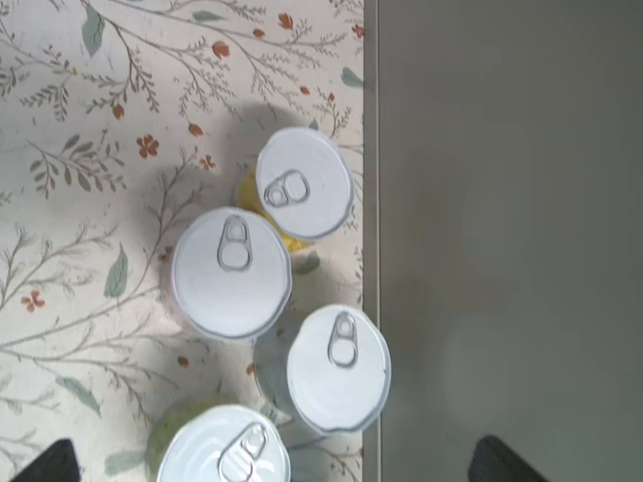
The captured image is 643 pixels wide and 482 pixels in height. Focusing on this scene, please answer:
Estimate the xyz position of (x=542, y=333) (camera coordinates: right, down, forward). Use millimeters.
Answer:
(112, 44, 224)

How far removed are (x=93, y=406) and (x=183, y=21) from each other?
28.0 cm

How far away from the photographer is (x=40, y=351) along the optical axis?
0.231 meters

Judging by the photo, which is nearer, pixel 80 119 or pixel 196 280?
pixel 196 280

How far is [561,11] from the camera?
0.764 feet

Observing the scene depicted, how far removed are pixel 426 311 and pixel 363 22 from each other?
282mm

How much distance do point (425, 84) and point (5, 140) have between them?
0.303 meters

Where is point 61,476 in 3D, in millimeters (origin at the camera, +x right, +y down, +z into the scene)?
(-57, 48, 82)

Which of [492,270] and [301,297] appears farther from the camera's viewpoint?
[301,297]

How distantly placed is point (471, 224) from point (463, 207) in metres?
0.013

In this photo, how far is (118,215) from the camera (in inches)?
10.48

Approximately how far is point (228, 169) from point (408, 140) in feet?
0.478

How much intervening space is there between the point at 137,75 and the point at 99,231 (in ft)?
0.386

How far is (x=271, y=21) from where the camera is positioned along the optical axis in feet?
1.175

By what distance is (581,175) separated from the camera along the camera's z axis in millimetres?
213

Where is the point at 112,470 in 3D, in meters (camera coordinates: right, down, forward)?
(-0.131, 0.134, 0.239)

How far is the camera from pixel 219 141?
0.313 metres

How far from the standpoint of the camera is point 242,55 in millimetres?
337

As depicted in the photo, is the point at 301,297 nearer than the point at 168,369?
No

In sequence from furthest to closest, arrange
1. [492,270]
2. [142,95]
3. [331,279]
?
1. [331,279]
2. [142,95]
3. [492,270]

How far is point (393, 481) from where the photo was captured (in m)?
0.299

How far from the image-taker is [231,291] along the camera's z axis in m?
0.236

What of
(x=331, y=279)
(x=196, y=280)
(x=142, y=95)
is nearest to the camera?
(x=196, y=280)
